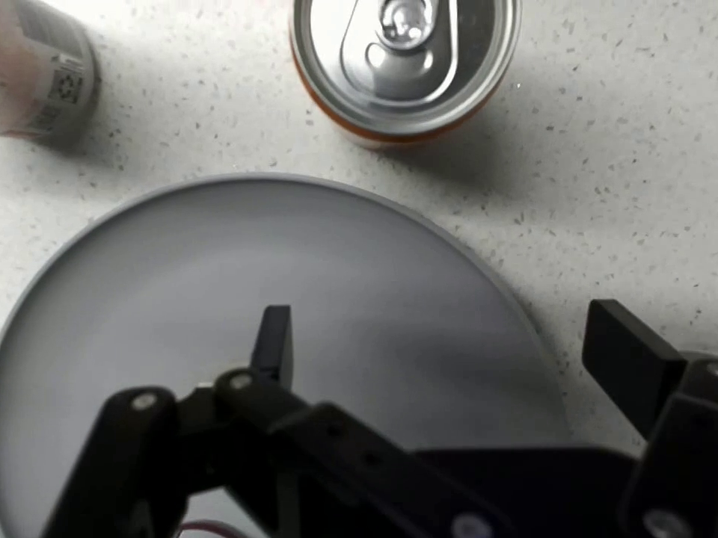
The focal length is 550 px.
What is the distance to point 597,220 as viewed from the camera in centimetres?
24.4

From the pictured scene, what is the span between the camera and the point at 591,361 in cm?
16.1

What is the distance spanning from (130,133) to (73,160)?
2.9cm

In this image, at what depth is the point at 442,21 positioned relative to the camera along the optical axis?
13.1cm

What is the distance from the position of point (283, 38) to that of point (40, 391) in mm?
198

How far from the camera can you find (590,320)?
0.16 metres

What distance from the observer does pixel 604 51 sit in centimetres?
23.2

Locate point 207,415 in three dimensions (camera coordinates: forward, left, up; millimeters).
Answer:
(112, 31, -30)

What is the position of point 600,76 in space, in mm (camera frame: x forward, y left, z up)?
(234, -100, 80)

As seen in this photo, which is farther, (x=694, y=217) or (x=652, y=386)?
(x=694, y=217)

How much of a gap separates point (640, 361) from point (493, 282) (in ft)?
0.36

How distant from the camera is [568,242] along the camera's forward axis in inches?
9.69

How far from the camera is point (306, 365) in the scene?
25.5cm

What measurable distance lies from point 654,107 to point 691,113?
0.62 inches

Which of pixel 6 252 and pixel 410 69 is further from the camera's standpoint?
pixel 6 252

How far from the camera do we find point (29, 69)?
18.1 cm

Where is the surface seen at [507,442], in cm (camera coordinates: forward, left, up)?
(25.8, -6.9, -8.1)

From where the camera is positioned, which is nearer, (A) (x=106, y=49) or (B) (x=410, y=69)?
(B) (x=410, y=69)

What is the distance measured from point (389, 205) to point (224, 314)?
9.1cm

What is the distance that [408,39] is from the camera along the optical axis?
0.13 m

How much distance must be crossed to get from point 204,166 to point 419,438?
16.0 cm
